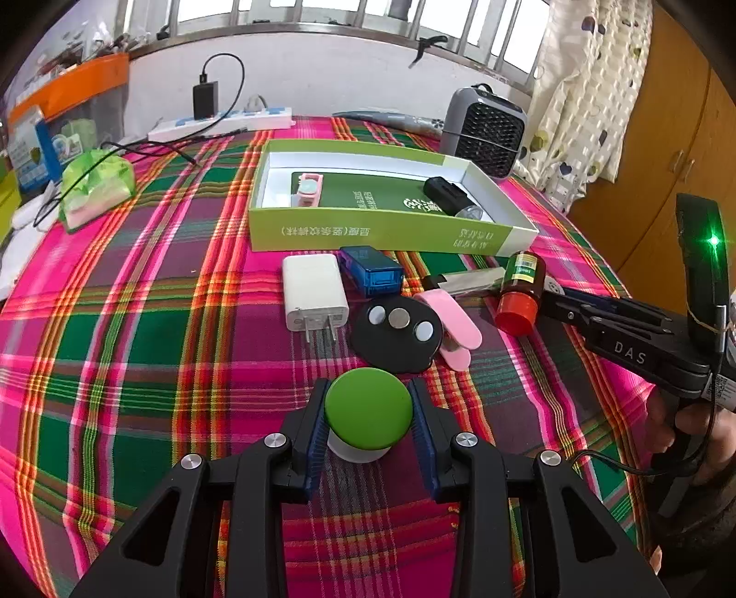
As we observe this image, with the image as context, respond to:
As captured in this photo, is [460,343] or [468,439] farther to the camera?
[460,343]

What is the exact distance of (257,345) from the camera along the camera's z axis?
13.9 cm

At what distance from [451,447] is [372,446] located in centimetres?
2.9

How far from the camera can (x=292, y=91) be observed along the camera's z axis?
474mm

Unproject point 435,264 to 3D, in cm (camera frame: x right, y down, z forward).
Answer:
(5.1, -3.7, 20.7)

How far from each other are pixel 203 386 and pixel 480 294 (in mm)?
181

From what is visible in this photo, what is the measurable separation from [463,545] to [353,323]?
5.04 inches

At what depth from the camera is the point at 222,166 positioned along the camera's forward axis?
259 millimetres

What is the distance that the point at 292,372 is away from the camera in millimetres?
134

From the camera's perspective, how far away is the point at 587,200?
77.7cm

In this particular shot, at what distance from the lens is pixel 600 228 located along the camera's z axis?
0.763 m

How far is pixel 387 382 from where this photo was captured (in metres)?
0.106

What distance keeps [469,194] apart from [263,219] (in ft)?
0.824

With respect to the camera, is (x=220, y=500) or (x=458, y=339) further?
(x=458, y=339)

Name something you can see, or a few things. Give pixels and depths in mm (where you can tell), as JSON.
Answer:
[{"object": "power strip", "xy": [221, 127], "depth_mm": 334}, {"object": "green cap", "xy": [368, 407], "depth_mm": 100}, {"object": "green tissue pack", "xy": [97, 189]}, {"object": "white charger", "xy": [313, 290], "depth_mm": 143}]

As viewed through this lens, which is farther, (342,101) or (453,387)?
(342,101)

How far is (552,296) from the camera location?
0.562 feet

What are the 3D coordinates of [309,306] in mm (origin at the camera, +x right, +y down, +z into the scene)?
(-28, -3, 138)
